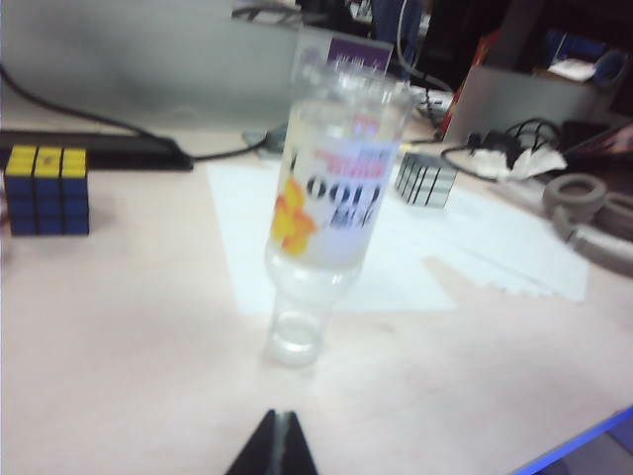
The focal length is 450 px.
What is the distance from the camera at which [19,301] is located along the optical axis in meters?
0.314

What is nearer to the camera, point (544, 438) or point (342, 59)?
point (544, 438)

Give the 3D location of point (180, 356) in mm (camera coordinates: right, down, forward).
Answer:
(-98, 80, 305)

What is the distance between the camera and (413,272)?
470 millimetres

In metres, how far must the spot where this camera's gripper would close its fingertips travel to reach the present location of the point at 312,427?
0.202

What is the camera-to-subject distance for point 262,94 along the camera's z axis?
0.707m

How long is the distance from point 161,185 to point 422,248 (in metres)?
0.307

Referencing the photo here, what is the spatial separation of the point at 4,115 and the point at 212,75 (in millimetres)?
269

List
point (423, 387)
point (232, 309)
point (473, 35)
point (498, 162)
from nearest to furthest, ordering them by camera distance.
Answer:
point (423, 387)
point (232, 309)
point (498, 162)
point (473, 35)

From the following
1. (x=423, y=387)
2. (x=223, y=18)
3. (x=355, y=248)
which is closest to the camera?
(x=355, y=248)

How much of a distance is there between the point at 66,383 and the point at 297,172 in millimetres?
186

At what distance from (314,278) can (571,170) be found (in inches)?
29.61

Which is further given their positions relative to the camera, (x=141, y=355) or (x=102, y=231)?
(x=102, y=231)

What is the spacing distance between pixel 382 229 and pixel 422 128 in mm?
577

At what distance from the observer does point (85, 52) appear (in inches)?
22.45

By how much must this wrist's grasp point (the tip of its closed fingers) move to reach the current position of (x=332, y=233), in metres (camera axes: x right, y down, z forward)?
(0.014, -0.041, 0.159)

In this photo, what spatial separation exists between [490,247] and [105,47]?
550mm

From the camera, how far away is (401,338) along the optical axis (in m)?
0.373

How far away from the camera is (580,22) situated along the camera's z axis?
114.2 cm

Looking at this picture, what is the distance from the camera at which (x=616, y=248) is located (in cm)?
65.4

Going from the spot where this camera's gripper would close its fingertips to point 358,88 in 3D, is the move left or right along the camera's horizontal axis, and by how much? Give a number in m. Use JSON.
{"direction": "right", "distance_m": 0.026}

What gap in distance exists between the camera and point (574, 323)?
0.456 meters

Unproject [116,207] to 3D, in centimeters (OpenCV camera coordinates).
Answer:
(-20.7, -3.1, 44.7)

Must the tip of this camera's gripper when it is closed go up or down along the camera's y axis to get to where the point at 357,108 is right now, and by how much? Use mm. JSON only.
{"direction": "up", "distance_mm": 102}

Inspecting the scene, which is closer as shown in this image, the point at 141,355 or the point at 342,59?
the point at 141,355

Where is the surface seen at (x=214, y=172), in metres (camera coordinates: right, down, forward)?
(-0.141, -0.084, 0.572)

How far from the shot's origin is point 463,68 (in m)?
1.085
